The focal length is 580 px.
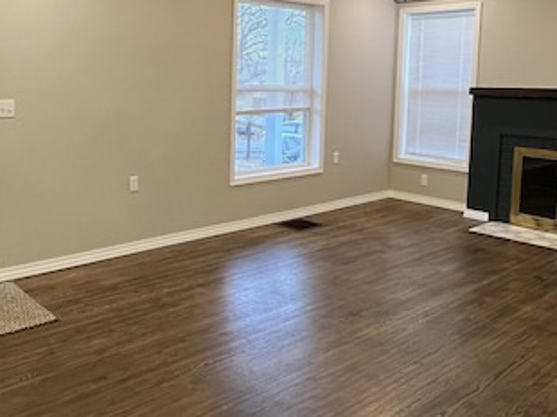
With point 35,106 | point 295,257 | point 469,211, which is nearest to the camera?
point 35,106

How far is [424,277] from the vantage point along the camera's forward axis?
4.39m

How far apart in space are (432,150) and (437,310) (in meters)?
3.27

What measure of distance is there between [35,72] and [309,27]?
298 cm

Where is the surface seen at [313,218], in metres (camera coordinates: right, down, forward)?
(0.32, 0.07, 5.94)

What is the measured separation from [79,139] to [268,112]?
2.05 metres

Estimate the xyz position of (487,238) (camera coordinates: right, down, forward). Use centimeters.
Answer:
(180, 22, 547)

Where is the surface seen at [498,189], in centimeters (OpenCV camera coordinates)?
(209, -22, 596)

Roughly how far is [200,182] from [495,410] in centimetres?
291

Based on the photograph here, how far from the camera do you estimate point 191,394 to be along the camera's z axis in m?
2.70

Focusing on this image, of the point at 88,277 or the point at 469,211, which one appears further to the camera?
the point at 469,211

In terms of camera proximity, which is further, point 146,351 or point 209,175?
point 209,175

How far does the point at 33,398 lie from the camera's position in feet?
8.50

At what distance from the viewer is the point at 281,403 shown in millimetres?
2687

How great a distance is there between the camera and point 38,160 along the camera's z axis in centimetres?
386

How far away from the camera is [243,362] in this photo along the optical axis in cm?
301

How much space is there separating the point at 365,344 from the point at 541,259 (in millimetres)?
2297

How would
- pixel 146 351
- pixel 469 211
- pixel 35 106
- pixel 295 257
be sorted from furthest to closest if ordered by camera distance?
pixel 469 211 → pixel 295 257 → pixel 35 106 → pixel 146 351

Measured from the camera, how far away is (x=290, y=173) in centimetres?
579

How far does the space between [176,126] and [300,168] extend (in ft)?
5.51

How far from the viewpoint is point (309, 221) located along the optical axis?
5793 mm

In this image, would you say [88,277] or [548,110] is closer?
[88,277]

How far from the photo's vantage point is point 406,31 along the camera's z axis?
21.8ft
